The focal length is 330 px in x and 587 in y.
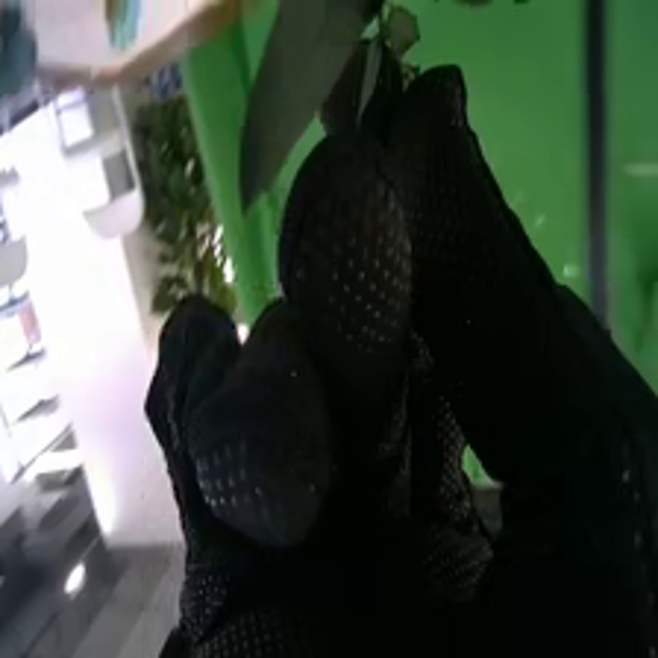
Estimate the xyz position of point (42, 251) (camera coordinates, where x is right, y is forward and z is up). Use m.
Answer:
(-2.371, 2.692, 0.347)

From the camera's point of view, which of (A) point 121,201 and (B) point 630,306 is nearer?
(B) point 630,306

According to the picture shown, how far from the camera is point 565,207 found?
109.0 cm

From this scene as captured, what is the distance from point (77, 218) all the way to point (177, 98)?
3.147 feet

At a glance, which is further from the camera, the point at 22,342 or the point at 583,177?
the point at 22,342

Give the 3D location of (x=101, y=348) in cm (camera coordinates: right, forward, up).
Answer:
(-196.2, 279.8, -10.3)

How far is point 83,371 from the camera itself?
2.871 metres

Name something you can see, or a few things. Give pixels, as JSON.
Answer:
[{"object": "leafy stem", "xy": [301, 89]}]

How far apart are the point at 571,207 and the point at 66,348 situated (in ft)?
11.749

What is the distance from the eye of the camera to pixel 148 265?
107.76 inches

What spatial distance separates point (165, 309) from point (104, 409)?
2.642ft

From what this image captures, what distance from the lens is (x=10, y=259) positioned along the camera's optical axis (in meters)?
2.365

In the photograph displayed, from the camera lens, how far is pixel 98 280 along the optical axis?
8.788 ft

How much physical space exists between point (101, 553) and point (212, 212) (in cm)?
236.7

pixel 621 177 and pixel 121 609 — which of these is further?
pixel 121 609

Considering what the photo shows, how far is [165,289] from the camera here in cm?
276.1

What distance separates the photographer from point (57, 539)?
3.650 m

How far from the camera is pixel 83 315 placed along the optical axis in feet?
9.049
